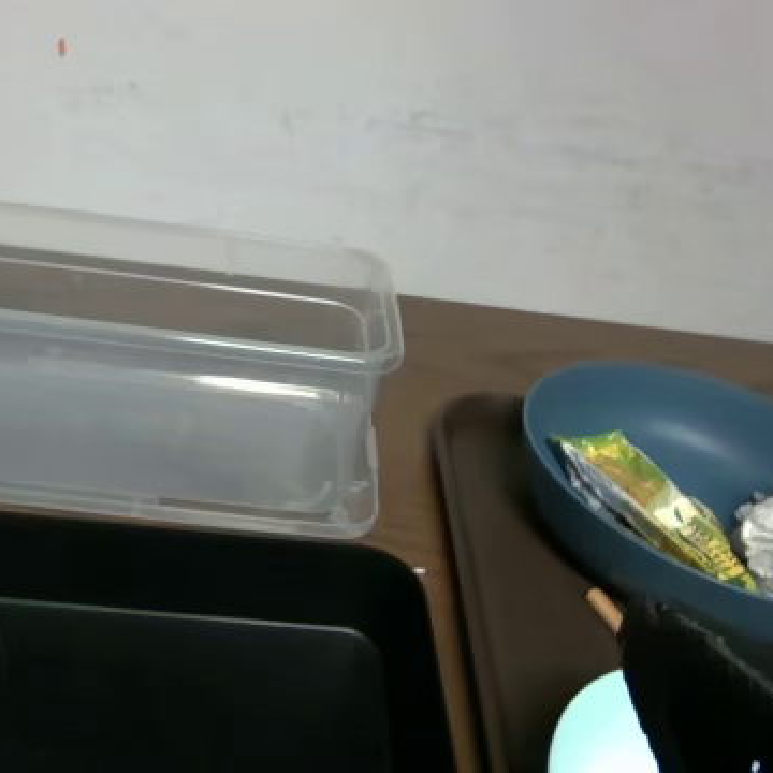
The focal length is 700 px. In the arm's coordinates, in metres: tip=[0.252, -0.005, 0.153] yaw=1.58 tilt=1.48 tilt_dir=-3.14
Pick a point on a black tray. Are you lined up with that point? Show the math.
Black tray: pixel (220, 651)
Going straight down, the gripper lands: below the picture
Error right in the picture ≈ -0.012 m
Error up in the picture ≈ 0.124 m
Picture right, in the arm's axes = (cos(yaw), sin(yaw)) = (cos(1.58), sin(1.58)) = (-0.009, 1.000)
Picture up, in the arm's axes = (-sin(yaw), cos(yaw)) = (-1.000, -0.009)
Move = error right × picture right + error up × picture up = -0.012 × (-0.009, 1.000) + 0.124 × (-1.000, -0.009) = (-0.124, -0.013) m
Goal = tip + move = (0.252, -0.005) + (-0.124, -0.013) = (0.128, -0.018) m
Distance to move = √((-0.124)² + (-0.013)²) = 0.125 m
Lined up (within 0.02 m)? 0.125 ≥ 0.02, so no
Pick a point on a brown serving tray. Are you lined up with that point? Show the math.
Brown serving tray: pixel (540, 640)
Going straight down, the gripper lands: below the picture
Error right in the picture ≈ 0.128 m
Error up in the picture ≈ 0.143 m
Picture right, in the arm's axes = (cos(yaw), sin(yaw)) = (cos(1.58), sin(1.58)) = (-0.009, 1.000)
Picture up, in the arm's axes = (-sin(yaw), cos(yaw)) = (-1.000, -0.009)
Move = error right × picture right + error up × picture up = 0.128 × (-0.009, 1.000) + 0.143 × (-1.000, -0.009) = (-0.144, 0.127) m
Goal = tip + move = (0.252, -0.005) + (-0.144, 0.127) = (0.108, 0.122) m
Distance to move = √((-0.144)² + 0.127²) = 0.192 m
Lined up (within 0.02 m)? 0.192 ≥ 0.02, so no
